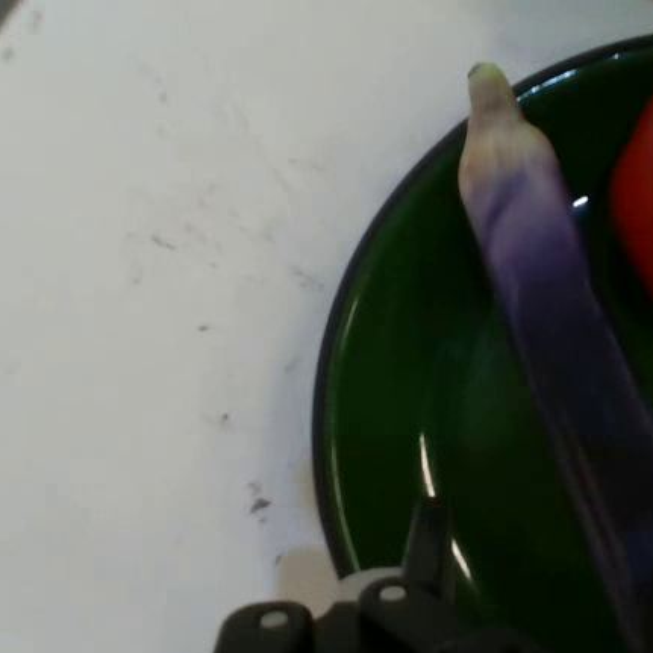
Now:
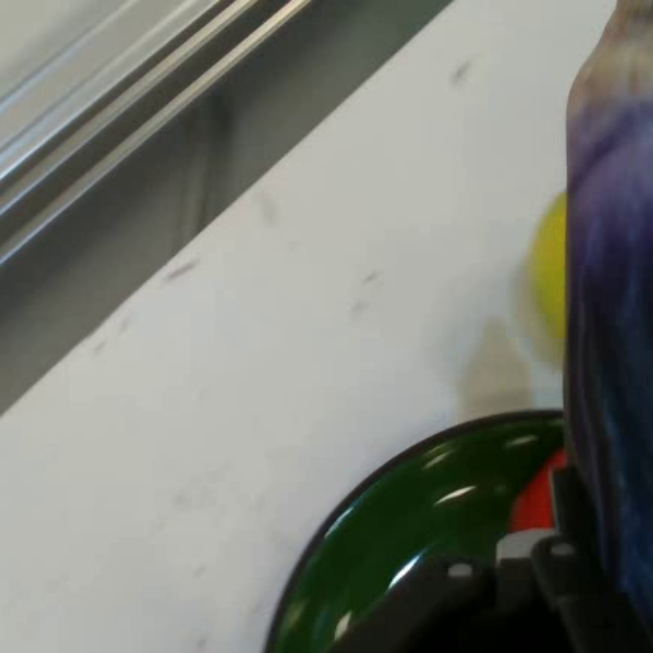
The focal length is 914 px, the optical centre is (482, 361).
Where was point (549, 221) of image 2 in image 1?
out of view
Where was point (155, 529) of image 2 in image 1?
[129, 284]
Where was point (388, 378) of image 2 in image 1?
[415, 44]
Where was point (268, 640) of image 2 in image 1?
[314, 402]
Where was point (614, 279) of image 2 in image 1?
moved
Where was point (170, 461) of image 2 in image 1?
[132, 192]
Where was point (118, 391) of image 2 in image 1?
[42, 107]
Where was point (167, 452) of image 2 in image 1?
[125, 181]
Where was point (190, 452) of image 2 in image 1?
[156, 177]
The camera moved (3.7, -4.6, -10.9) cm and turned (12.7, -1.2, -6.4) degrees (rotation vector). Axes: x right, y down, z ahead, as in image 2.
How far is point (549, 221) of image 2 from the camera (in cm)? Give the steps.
In image 1: out of view, so can't triangulate
Depth by eye: about 39.9 cm
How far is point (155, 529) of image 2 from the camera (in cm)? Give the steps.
In image 1: (129, 284)
Lens distortion: small
With the camera's turn undone = (129, 284) rotated by (-12.7, 1.2, 6.4) degrees = (150, 449)
Shift in y = 449 - 529 = -80 px
Pixels from centre = 449 - 361 = 88 px
Depth = (focal length * move down - pixels from centre * move ahead) / shift = (914 * (-4.6) - 88 * (-10.9)) / (-80) = (-4204.4 - (-959.2)) / (-80) = -3245.2 / (-80) = 40.6 cm
